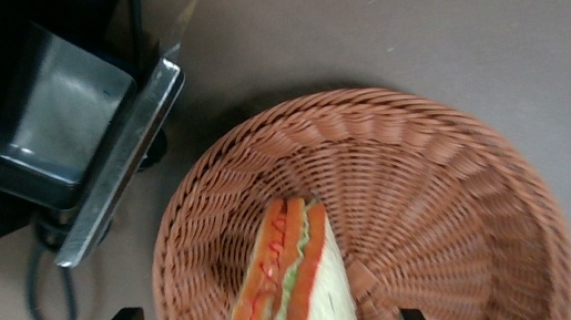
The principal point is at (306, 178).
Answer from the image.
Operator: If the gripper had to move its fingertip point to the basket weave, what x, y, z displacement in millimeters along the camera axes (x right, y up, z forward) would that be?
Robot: 120, 13, 160
